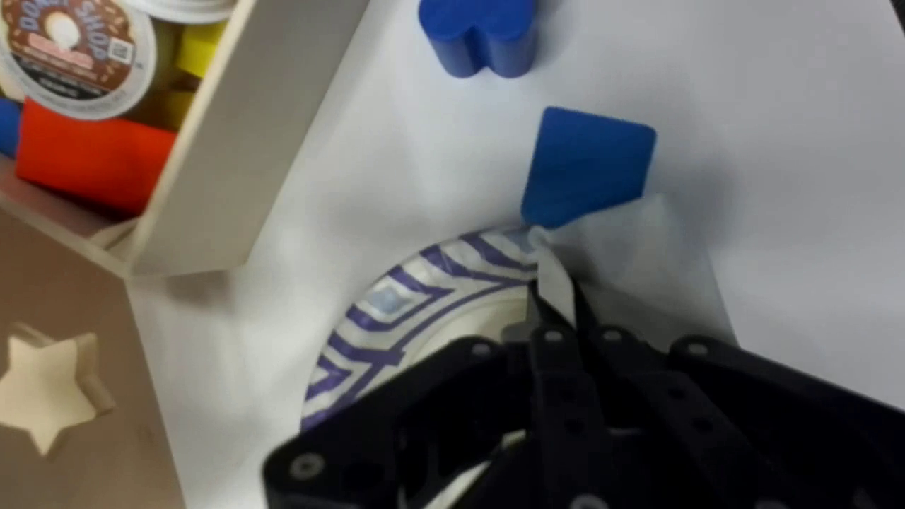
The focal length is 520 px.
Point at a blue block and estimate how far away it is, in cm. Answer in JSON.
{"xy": [592, 149], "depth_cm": 14.0}
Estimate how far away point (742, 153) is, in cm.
18.7
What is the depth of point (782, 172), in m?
0.186
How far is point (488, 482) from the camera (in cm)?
8.5
